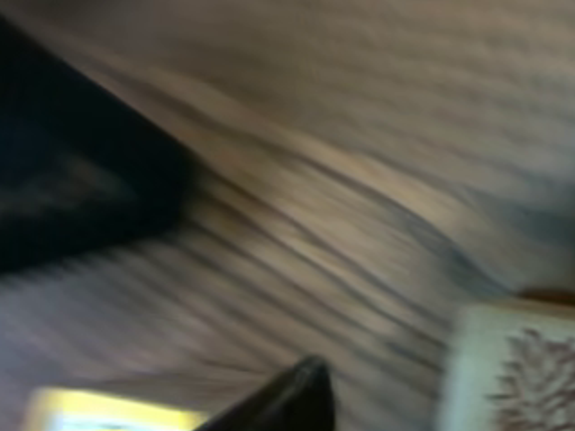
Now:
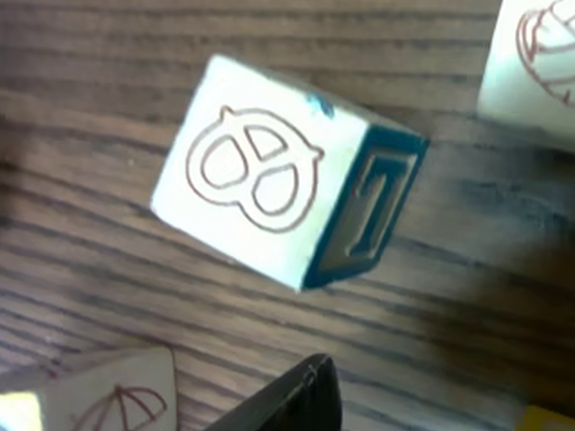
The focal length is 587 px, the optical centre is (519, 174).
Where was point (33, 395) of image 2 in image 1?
[188, 416]
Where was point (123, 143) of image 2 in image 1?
[307, 164]
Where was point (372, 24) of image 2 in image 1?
out of view
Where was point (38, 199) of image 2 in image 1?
[209, 198]
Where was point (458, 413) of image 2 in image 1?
out of view
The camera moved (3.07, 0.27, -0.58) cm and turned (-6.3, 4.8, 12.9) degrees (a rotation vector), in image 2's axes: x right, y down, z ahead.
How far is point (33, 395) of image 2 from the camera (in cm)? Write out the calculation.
Match in image 1: (188, 416)
Lens distortion: too large to triangulate
Estimated depth: about 9.8 cm
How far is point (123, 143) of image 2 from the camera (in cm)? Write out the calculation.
Match in image 1: (307, 164)
Lens distortion: small
With the camera's turn undone = (307, 164) rotated by (6.3, -4.8, -12.9) degrees = (245, 153)
Shift in x = 245 - 123 = 122 px
Pixels from centre = 245 - 519 = -274 px
Depth = (focal length * move right - pixels from centre * move ahead) / shift = (587 * 3.07 - (-274) * (-0.58)) / 122 = (1802.09 - 158.92) / 122 = 1643.17 / 122 = 13.5 cm
